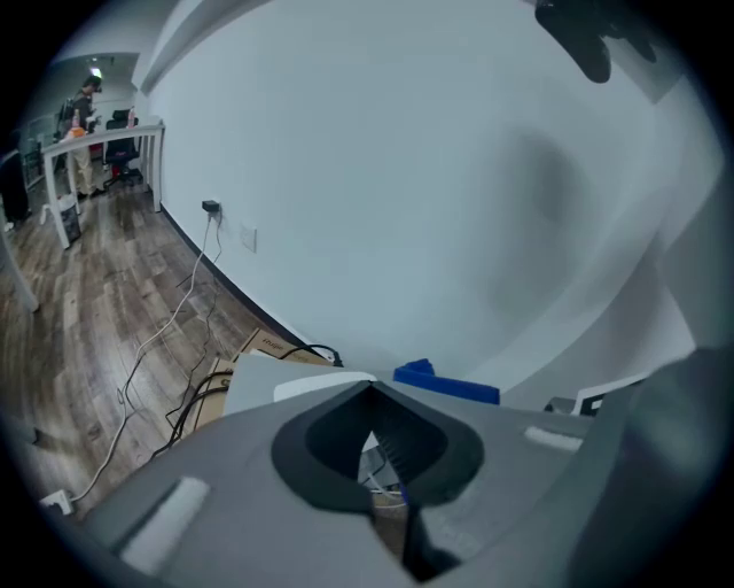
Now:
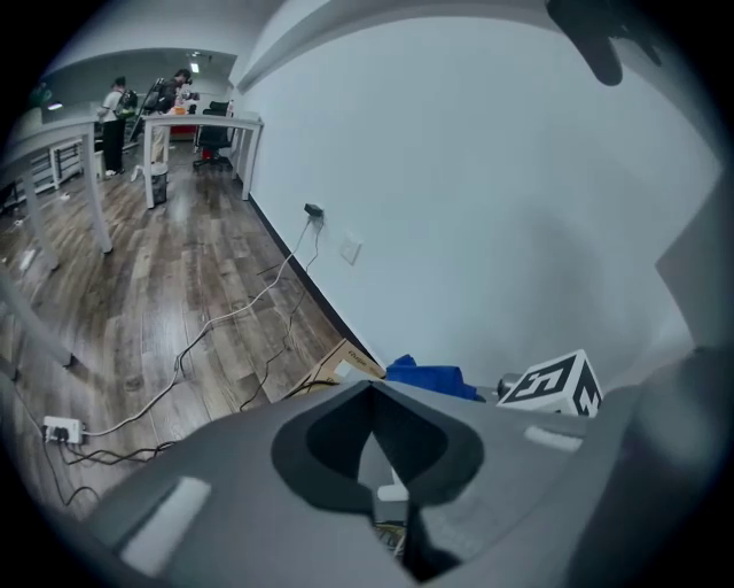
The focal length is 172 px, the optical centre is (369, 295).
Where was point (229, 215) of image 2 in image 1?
[143, 232]
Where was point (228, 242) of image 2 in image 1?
[145, 261]
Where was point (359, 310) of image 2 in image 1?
[274, 296]
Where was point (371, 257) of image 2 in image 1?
[267, 240]
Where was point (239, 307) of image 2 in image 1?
[164, 324]
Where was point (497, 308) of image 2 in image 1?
[389, 261]
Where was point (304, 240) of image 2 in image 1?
[209, 238]
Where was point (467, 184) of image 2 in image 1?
[333, 141]
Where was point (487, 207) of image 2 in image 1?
[356, 158]
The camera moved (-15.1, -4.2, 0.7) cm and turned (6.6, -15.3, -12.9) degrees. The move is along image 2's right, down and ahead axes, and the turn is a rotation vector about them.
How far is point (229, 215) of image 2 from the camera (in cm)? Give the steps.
Same point in image 1: (143, 232)
Lens distortion: too large to triangulate
Depth ≈ 112.6 cm
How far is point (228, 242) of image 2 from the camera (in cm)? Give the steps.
Same point in image 1: (145, 261)
Lens distortion: too large to triangulate
Depth ≈ 91.0 cm
